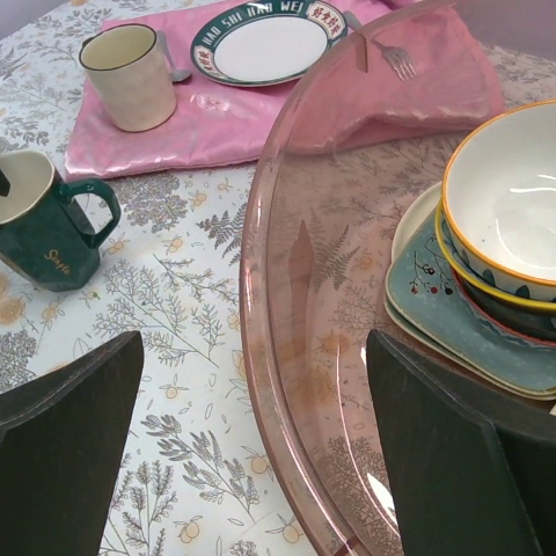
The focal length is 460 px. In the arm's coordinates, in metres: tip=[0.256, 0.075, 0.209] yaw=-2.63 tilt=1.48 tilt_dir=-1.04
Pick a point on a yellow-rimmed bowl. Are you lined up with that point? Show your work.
Yellow-rimmed bowl: pixel (536, 188)
Going straight down, the gripper lands at: (267, 384)
Gap right in the picture ≈ 0.141 m
Gap up in the picture ≈ 0.109 m
Picture right, in the arm's axes = (cos(yaw), sin(yaw)) = (cos(-2.63), sin(-2.63)) = (-0.872, -0.490)
Picture up, in the arm's axes = (-sin(yaw), cos(yaw)) = (0.490, -0.872)
Move = gap right × picture right + gap up × picture up = 0.141 × (-0.872, -0.490) + 0.109 × (0.490, -0.872) = (-0.070, -0.164) m
New position = tip + move = (0.256, 0.075) + (-0.070, -0.164) = (0.186, -0.089) m
Distance to move = √((-0.070)² + (-0.164)²) = 0.178 m
Lined up (within 0.02 m)? 0.178 ≥ 0.02, so no
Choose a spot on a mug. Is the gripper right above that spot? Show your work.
Mug: pixel (37, 228)
Going straight down, the gripper lands at: (267, 384)
Gap right in the picture ≈ -0.184 m
Gap up in the picture ≈ 0.162 m
Picture right, in the arm's axes = (cos(yaw), sin(yaw)) = (cos(-2.63), sin(-2.63)) = (-0.872, -0.490)
Picture up, in the arm's axes = (-sin(yaw), cos(yaw)) = (0.490, -0.872)
Move = gap right × picture right + gap up × picture up = -0.184 × (-0.872, -0.490) + 0.162 × (0.490, -0.872) = (0.240, -0.051) m
New position = tip + move = (0.256, 0.075) + (0.240, -0.051) = (0.496, 0.024) m
Distance to move = √(0.240² + (-0.051)²) = 0.245 m
Lined up (within 0.02 m)? 0.245 ≥ 0.02, so no
